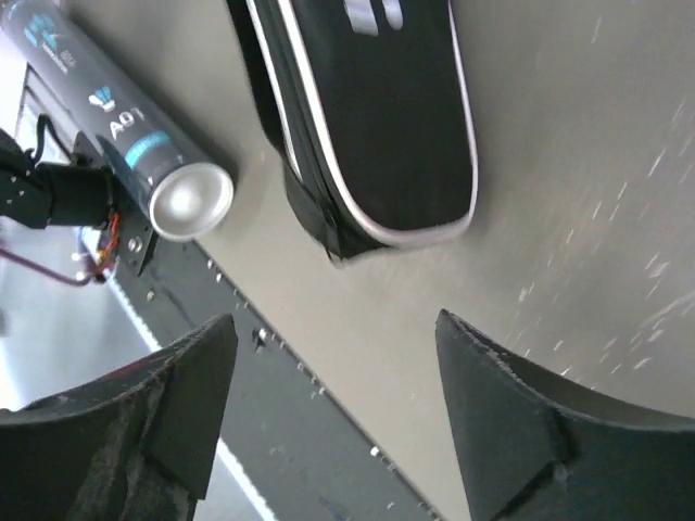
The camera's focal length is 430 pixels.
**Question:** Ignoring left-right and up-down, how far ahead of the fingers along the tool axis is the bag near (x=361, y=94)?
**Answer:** 2.8 in.

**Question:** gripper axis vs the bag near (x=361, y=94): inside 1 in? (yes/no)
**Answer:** No.

